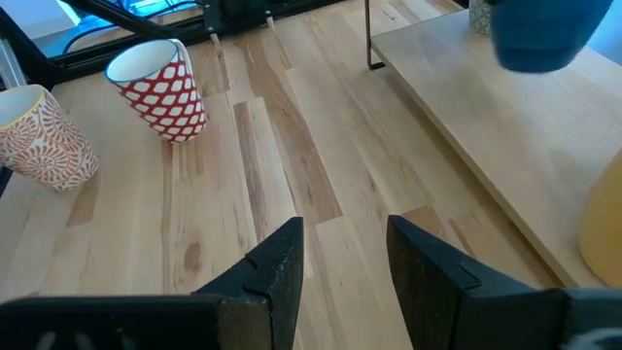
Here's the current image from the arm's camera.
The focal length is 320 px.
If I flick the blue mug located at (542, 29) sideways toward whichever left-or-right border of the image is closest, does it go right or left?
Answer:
right
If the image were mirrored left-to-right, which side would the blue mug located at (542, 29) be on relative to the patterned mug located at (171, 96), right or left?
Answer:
left
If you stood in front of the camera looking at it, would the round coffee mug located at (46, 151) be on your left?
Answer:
no
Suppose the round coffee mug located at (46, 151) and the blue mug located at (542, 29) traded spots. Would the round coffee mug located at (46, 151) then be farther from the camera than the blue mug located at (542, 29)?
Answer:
no
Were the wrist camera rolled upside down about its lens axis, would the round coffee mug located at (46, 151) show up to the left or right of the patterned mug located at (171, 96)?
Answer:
right
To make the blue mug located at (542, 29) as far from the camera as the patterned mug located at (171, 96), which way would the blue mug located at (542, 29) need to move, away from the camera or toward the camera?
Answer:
away from the camera
